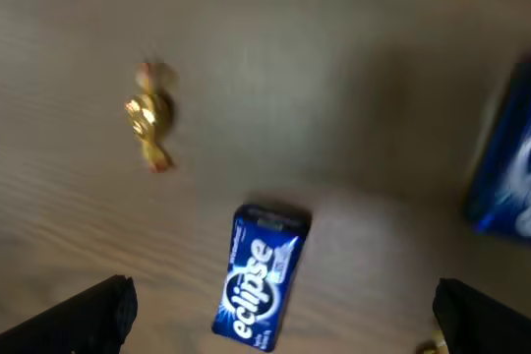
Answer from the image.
[request] Please give the horizontal and the vertical move that line up the jaws with the gold candy. Reply in plain English.
[reply] Move 75 mm to the left and 22 mm up.
[request] How far apart are the jaw tips and the mint pack? Reply in plain English.
[reply] Around 74 mm to the mint pack.
[request] Robot, how far forward along the gripper's pointing direction is the gold candy from your fingertips? Reply in plain English.
[reply] Estimated 90 mm.
